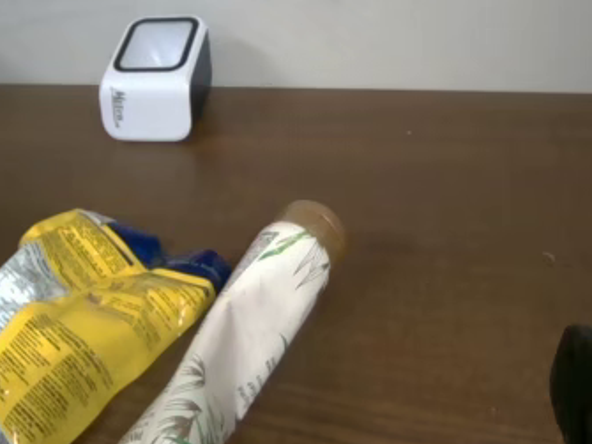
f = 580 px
The way the white tube must go, vertically in the frame, to land at the yellow packet is up.
In the image, the white tube is, relative to the yellow packet, on the right.
